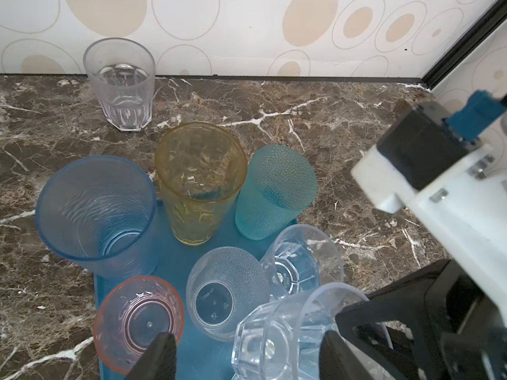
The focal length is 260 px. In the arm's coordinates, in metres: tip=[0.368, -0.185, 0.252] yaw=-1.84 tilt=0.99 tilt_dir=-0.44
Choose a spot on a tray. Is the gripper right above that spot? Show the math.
Tray: pixel (203, 355)
Spot straight below the gripper: (191, 353)
Gap right in the image ≈ 0.013 m
Gap up in the image ≈ -0.002 m
Image right, in the arm's axes = (cos(yaw), sin(yaw)) = (cos(-1.84), sin(-1.84)) = (-0.266, -0.964)
Image up, in the arm's axes = (-sin(yaw), cos(yaw)) = (0.964, -0.266)
Move = gap right * image right + gap up * image up = 0.013 * (-0.266, -0.964) + (-0.002) * (0.964, -0.266) = (-0.005, -0.012) m
New position = tip + move = (0.368, -0.185) + (-0.005, -0.012) = (0.363, -0.197) m
Length of the move = sqrt((-0.005)^2 + (-0.012)^2) = 0.013 m
Lined up (within 0.02 m)? 0.013 < 0.02, so yes
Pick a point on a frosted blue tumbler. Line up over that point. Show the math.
Frosted blue tumbler: pixel (94, 192)
Spot straight below the gripper: (191, 353)
Gap right in the image ≈ -0.107 m
Gap up in the image ≈ 0.122 m
Image right, in the arm's axes = (cos(yaw), sin(yaw)) = (cos(-1.84), sin(-1.84)) = (-0.266, -0.964)
Image up, in the arm's axes = (-sin(yaw), cos(yaw)) = (0.964, -0.266)
Move = gap right * image right + gap up * image up = -0.107 * (-0.266, -0.964) + 0.122 * (0.964, -0.266) = (0.146, 0.071) m
New position = tip + move = (0.368, -0.185) + (0.146, 0.071) = (0.514, -0.114) m
Length of the move = sqrt(0.146^2 + 0.071^2) = 0.162 m
Already lined up (within 0.02 m)? 0.162 >= 0.02, so no
